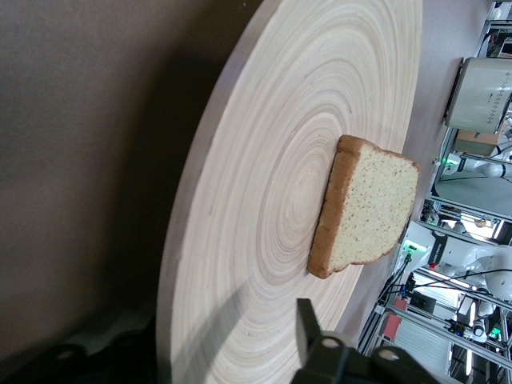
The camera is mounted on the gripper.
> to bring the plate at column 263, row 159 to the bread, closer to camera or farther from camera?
Farther.
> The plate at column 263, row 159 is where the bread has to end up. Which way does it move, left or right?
Left.
